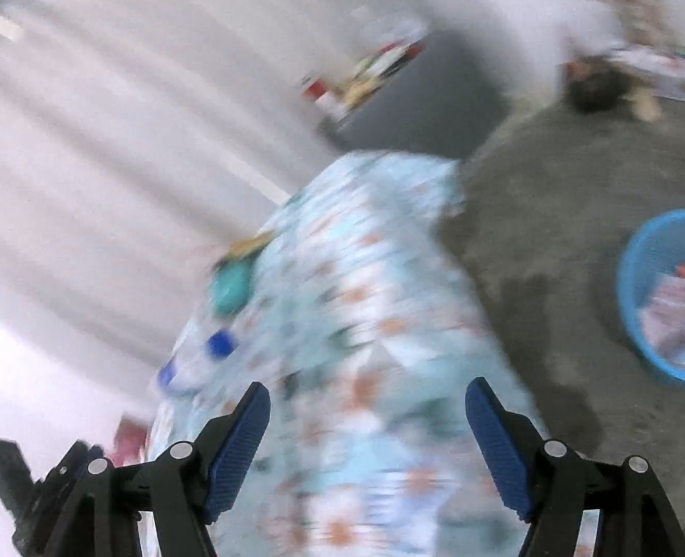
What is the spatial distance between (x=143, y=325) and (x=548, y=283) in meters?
1.608

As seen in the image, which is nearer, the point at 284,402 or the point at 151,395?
the point at 284,402

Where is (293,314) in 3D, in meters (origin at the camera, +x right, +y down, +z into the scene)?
(-0.051, 0.036, 0.325)

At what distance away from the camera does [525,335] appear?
59.3cm

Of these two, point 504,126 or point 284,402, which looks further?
point 504,126

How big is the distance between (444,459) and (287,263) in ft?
0.997

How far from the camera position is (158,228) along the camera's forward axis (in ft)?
3.778

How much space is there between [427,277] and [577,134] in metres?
0.879

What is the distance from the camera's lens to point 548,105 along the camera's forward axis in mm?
853

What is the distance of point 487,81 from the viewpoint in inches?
35.49

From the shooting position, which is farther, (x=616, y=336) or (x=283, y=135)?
(x=283, y=135)

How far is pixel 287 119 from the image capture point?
105.5cm

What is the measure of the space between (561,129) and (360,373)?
41.08 inches

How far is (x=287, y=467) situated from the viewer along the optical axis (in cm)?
21.2

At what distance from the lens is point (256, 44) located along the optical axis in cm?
92.5

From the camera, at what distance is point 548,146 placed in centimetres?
78.3

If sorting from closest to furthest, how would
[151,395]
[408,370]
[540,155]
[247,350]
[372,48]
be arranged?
[408,370] → [247,350] → [540,155] → [372,48] → [151,395]

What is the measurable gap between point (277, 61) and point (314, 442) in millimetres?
1239

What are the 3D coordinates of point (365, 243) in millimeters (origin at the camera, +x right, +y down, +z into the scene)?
(22, -33, 300)

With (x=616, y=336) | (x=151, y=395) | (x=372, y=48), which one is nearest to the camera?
(x=616, y=336)

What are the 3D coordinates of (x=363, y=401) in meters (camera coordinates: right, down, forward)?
(0.013, 0.080, 0.196)

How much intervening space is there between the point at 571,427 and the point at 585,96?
94.9 cm

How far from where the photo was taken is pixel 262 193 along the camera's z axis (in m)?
1.160
